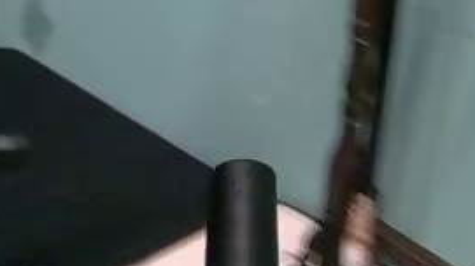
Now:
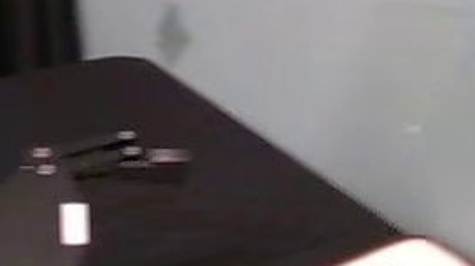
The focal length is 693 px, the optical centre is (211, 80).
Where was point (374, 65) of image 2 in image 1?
[222, 42]
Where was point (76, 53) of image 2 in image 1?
out of view
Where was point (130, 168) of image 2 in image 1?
out of view
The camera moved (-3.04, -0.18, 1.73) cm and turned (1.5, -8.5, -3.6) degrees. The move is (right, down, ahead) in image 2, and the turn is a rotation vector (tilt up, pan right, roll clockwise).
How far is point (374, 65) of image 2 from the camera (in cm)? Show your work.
Match in image 1: (222, 42)
Lens distortion: small
With the camera's turn undone = (222, 42) rotated by (-1.5, 8.5, 3.6) degrees = (328, 64)
Disparity in x = 328 - 374 = -46 px
Pixels from centre = 328 - 211 = 117 px
Depth = (focal length * move right - pixels from centre * move ahead) / disparity = (693 * (-3.04) - 117 * 1.73) / (-46) = (-2106.72 - 202.41) / (-46) = -2309.13 / (-46) = 50.2 cm
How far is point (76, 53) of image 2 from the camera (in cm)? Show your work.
Match in image 1: out of view, so can't triangulate
Estimated depth: about 96.6 cm
